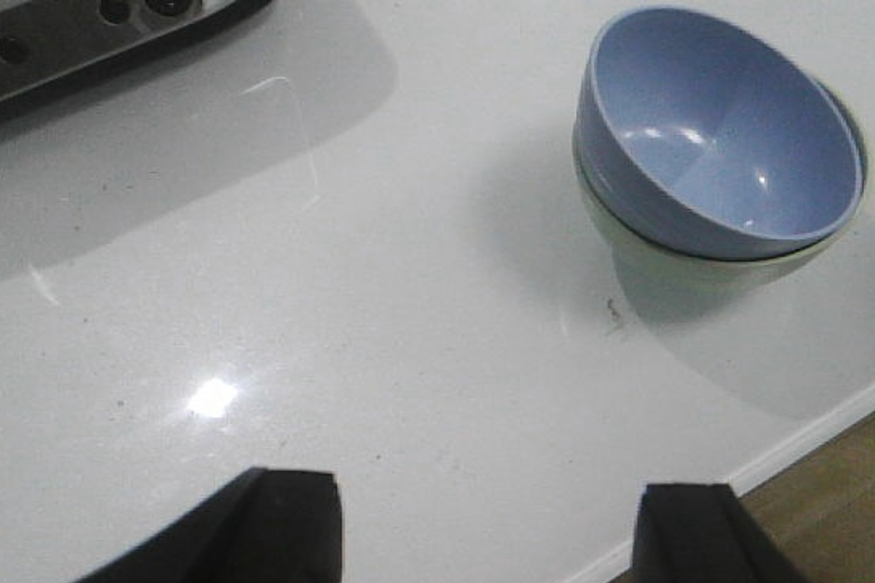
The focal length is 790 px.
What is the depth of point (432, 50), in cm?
47.5
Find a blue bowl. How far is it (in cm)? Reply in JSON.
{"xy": [713, 145], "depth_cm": 40.9}
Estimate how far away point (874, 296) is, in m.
0.389
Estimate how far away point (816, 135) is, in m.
0.381
